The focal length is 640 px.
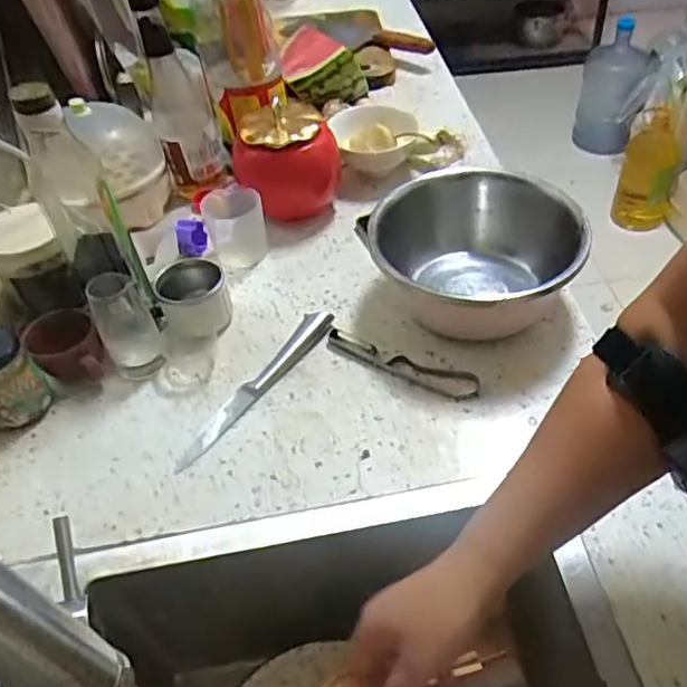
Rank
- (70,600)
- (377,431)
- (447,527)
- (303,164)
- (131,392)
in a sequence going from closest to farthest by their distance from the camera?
(70,600) < (447,527) < (377,431) < (131,392) < (303,164)

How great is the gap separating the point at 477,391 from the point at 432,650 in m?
0.276

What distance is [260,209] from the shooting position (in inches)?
29.93

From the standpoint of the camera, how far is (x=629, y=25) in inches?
91.16

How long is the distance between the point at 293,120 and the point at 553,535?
0.567 m

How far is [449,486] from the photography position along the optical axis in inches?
20.64

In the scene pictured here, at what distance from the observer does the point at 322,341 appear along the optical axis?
0.660 meters

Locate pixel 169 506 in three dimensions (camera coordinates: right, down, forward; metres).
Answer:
(-0.144, 0.136, 0.546)

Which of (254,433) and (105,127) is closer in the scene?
(254,433)

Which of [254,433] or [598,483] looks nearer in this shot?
[598,483]

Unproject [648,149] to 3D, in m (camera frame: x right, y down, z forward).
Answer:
(0.966, -0.617, 1.975)

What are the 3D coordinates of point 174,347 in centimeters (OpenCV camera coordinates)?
(-16.4, 0.5, 64.8)

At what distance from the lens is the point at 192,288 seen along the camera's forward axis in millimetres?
698

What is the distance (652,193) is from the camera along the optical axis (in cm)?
202.5

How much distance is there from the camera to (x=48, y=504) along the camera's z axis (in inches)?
21.98

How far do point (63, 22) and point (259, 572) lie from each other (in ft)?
2.363

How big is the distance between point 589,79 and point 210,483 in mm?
2396

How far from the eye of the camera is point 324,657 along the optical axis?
1.865 ft

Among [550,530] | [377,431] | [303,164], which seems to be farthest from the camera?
[303,164]

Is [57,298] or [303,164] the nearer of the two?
[57,298]

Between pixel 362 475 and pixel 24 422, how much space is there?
318 millimetres

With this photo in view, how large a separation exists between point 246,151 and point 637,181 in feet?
5.497

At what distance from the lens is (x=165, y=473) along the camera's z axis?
1.874 ft
